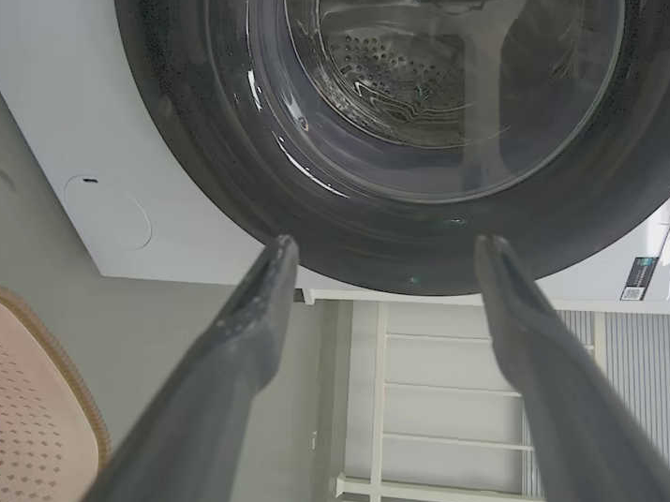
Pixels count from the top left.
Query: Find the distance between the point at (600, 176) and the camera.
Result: 38.8 cm
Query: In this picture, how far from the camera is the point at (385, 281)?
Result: 49.5 cm
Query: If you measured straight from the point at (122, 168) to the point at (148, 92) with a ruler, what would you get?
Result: 15.3 cm
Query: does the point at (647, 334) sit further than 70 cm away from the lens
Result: Yes
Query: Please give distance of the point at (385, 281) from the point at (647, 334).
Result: 103.5 cm
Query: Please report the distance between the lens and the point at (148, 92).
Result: 43.1 cm
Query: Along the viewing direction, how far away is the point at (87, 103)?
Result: 51.3 cm
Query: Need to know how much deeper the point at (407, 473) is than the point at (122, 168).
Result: 117.8 cm
